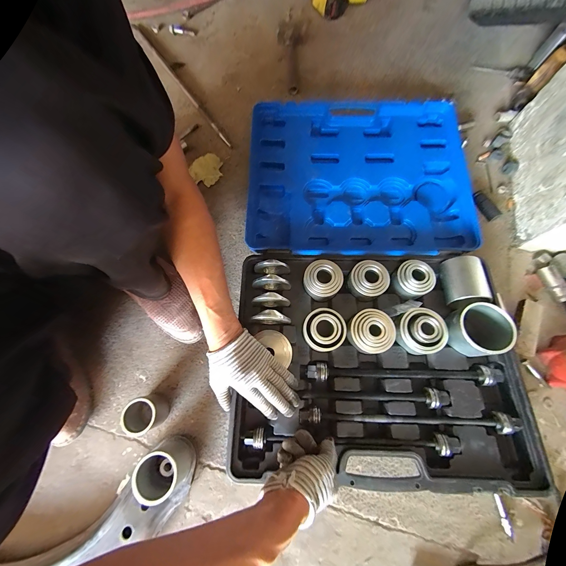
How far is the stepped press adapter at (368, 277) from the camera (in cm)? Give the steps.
Edge pixels: (347, 280), (390, 280)
True span ~ 8.5 cm
Apparent span = 390 - 347 = 43 px
Focal length ~ 240 px
Distance from the camera = focal length * true span / apparent span = 240 * 8.5 / 43 = 47.4 cm
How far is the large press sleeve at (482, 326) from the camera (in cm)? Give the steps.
Edge pixels: (448, 329), (516, 329)
True span ~ 12.2 cm
Apparent span = 516 - 448 = 68 px
Distance from the camera = focal length * true span / apparent span = 240 * 12.2 / 68 = 43.1 cm
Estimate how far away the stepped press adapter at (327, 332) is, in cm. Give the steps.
Edge pixels: (323, 307), (323, 352)
True span ~ 8.4 cm
Apparent span = 352 - 307 = 45 px
Distance from the camera = focal length * true span / apparent span = 240 * 8.4 / 45 = 44.8 cm
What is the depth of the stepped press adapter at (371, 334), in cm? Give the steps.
Edge pixels: (347, 331), (396, 331)
True span ~ 9.0 cm
Apparent span = 396 - 347 = 49 px
Distance from the camera = focal length * true span / apparent span = 240 * 9.0 / 49 = 44.1 cm
